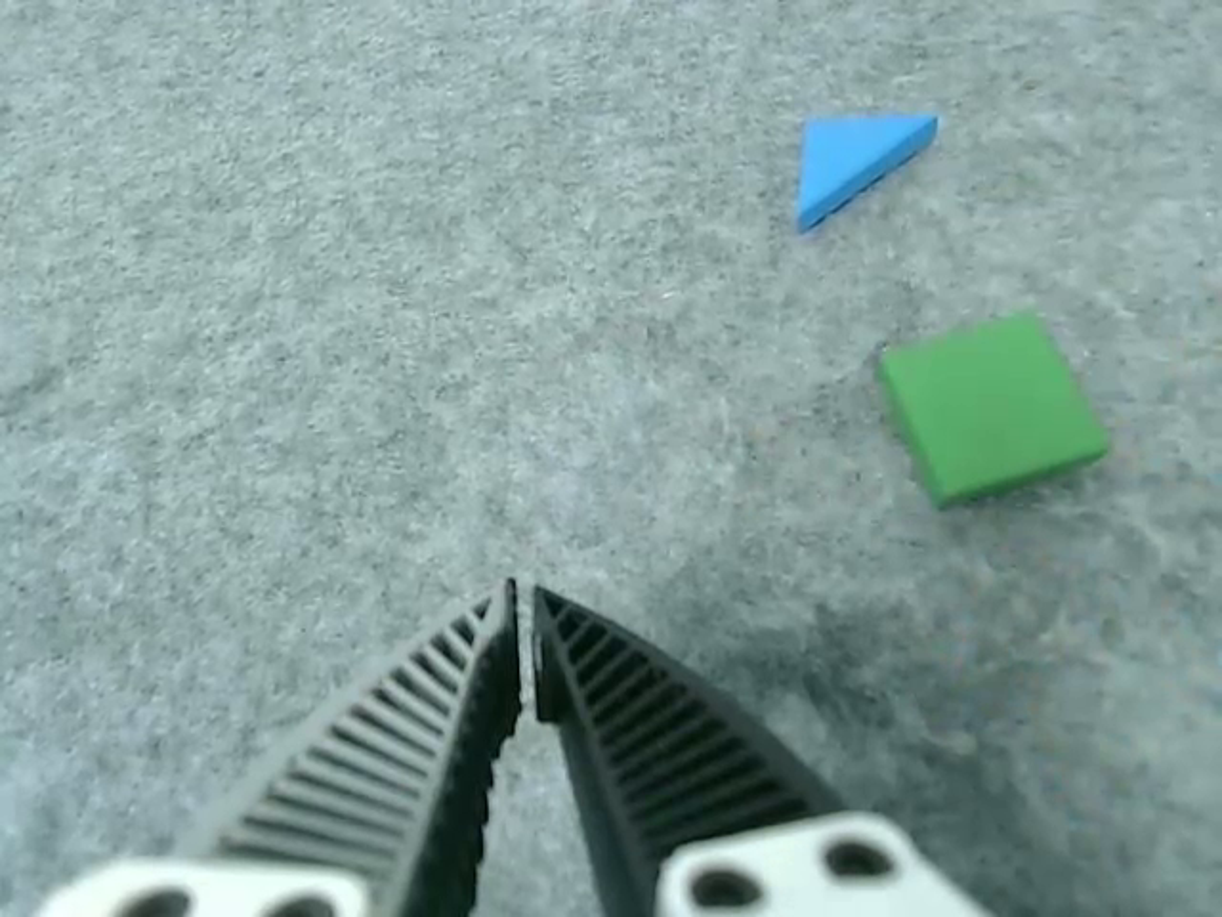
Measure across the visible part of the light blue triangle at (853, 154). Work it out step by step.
Actual size ≈ 2.2 cm
Opposite edges: (829, 119), (873, 182)
Size in the image = √((873 − 829)² + (182 − 119)²) = 77 px
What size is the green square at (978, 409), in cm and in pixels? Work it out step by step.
Actual size ≈ 3.7 cm
Opposite edges: (904, 434), (1074, 379)
Size in the image = √((1074 − 904)² + (434 − 379)²) = 179 px
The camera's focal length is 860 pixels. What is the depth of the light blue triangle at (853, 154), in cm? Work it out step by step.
Distance from the camera = focal length × actual size ÷ size in the image = 860 × 2.2 ÷ 77 = 24.6 cm
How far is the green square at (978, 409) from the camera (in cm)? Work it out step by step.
Distance from the camera = focal length × actual size ÷ size in the image = 860 × 3.7 ÷ 179 = 17.8 cm
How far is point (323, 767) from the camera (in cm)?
8.9
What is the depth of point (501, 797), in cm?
17.2
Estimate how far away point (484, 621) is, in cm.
11.7
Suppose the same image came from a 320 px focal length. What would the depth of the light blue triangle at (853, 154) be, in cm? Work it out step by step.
Distance from the camera = focal length × actual size ÷ size in the image = 320 × 2.2 ÷ 77 = 9.1 cm
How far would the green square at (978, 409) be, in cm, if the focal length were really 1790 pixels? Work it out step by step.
Distance from the camera = focal length × actual size ÷ size in the image = 1790 × 3.7 ÷ 179 = 37.0 cm
